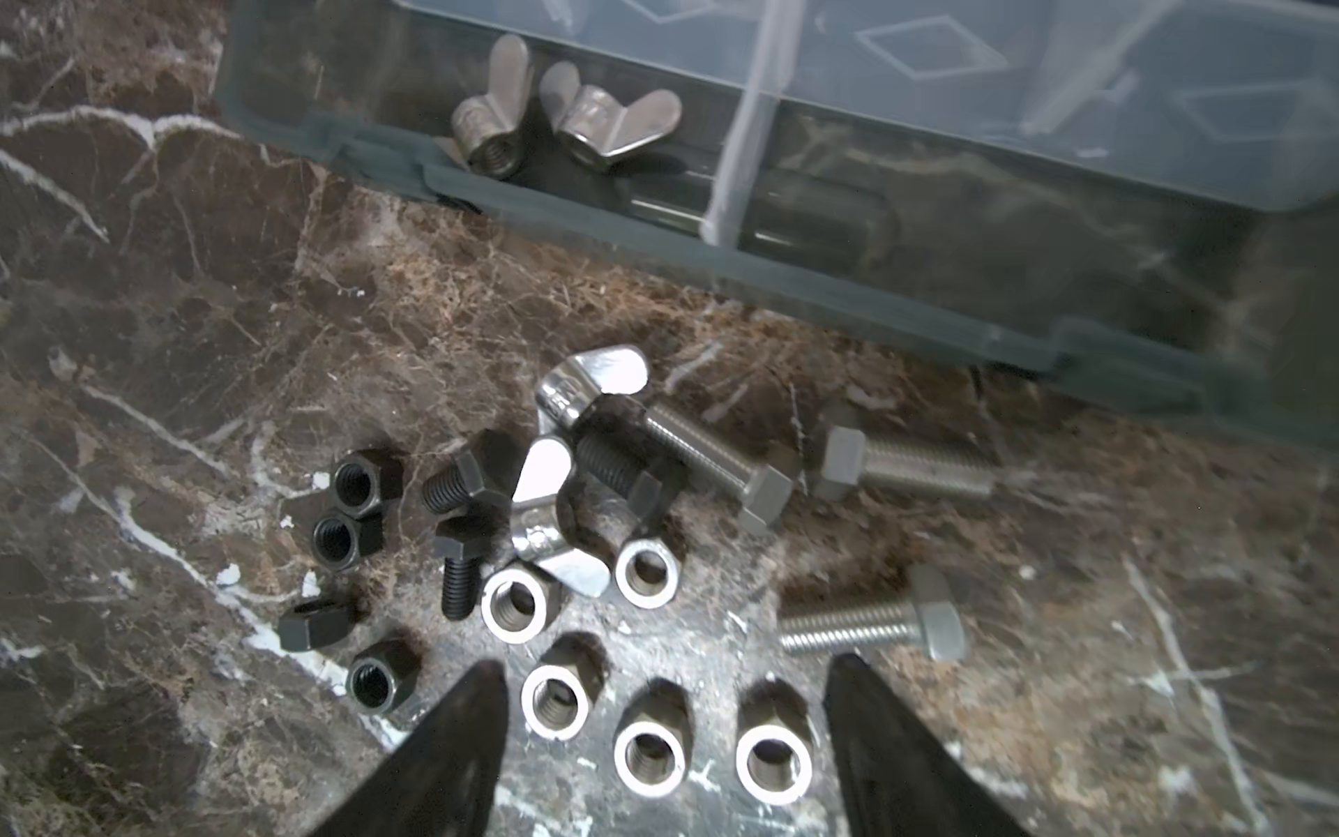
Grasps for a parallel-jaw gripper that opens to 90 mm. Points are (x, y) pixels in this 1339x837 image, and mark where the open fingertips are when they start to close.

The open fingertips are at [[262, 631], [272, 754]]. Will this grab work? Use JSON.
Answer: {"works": false, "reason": "misses"}

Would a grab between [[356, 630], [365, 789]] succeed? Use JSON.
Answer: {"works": false, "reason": "finger_hits_object"}

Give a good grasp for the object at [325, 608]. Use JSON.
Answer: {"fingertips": [[335, 566], [338, 662]]}

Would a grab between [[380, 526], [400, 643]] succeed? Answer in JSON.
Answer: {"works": false, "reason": "finger_hits_object"}

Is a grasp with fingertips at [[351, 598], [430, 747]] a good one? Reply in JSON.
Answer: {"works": false, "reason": "blocked"}

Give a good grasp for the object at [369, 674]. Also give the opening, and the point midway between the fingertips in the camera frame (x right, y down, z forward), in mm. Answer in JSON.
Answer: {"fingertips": [[343, 726], [439, 615]], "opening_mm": 60, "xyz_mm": [-105, 91, 178]}

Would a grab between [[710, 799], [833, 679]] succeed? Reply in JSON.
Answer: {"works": true}

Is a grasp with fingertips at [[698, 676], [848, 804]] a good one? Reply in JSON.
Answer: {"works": true}

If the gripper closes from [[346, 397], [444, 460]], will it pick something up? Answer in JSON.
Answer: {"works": false, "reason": "misses"}

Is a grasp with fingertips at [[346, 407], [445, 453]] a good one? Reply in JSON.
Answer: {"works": false, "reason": "misses"}

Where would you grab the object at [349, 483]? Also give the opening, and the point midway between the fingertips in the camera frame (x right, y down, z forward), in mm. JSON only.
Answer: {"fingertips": [[319, 478], [412, 536]], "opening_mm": 45, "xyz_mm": [-115, 32, 179]}

